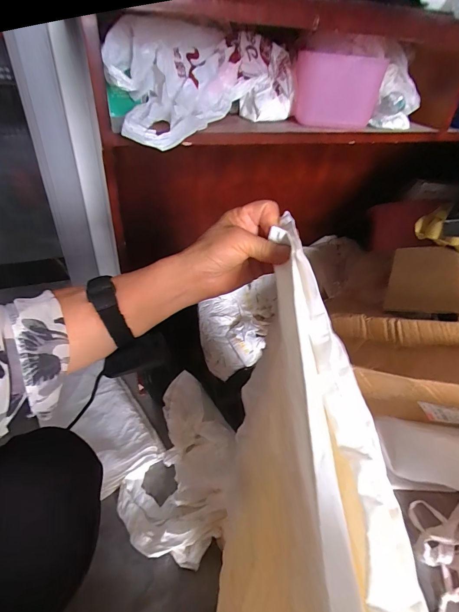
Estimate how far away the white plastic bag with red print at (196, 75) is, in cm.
47.9
